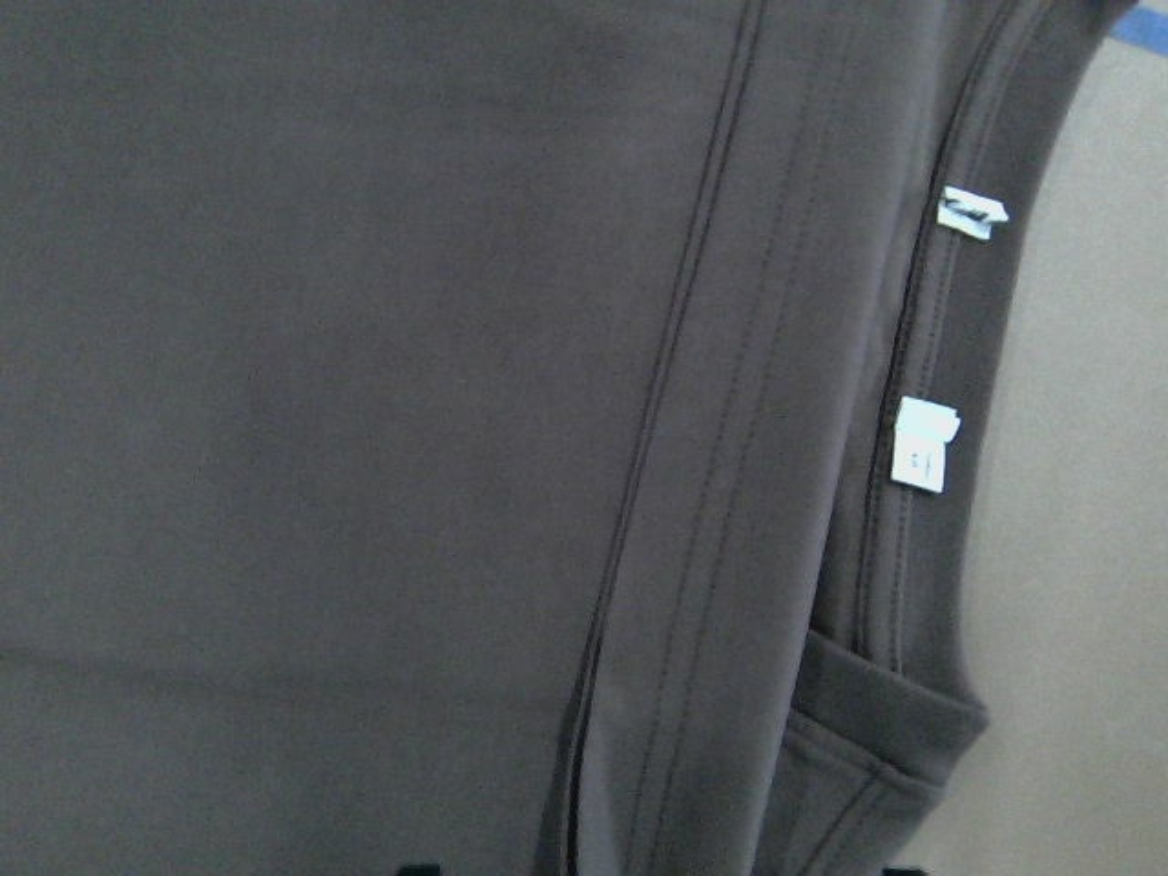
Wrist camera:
Q: What length does the labels have? In cm, please. Round it.
A: 2 cm.
